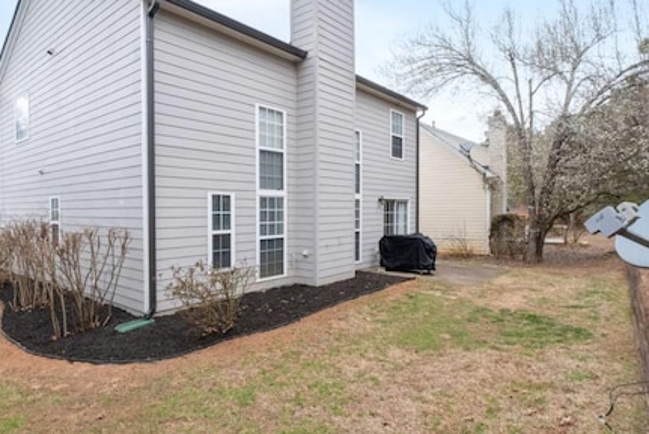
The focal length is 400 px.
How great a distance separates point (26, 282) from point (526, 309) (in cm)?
901

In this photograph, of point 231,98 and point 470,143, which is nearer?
point 231,98

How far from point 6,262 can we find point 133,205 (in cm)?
396

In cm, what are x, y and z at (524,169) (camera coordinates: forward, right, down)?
(1388, 642, -155)

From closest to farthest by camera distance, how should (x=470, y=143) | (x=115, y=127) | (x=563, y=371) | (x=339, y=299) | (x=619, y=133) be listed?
(x=563, y=371)
(x=115, y=127)
(x=339, y=299)
(x=619, y=133)
(x=470, y=143)

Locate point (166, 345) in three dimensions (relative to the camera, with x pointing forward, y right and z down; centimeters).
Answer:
(506, -211, 170)

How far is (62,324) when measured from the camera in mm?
5894

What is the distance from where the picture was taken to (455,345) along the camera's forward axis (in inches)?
217

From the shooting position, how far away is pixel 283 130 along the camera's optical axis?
8.36m

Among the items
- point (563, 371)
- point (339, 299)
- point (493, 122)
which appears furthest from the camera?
point (493, 122)

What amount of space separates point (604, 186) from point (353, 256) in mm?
9565

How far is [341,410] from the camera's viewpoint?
3647 millimetres

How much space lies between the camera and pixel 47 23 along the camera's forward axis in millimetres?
8413

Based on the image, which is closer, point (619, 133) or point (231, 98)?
point (231, 98)

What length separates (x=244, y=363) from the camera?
4.66 m

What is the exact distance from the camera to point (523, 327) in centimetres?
639

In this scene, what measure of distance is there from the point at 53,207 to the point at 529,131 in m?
14.0

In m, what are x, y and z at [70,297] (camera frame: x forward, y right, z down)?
(7.12, -4.88, 1.54)

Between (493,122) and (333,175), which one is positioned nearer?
(333,175)

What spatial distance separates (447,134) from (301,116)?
14.6m

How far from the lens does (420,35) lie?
13785mm

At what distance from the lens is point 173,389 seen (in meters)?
3.95

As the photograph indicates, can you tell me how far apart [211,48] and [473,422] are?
6.60 m
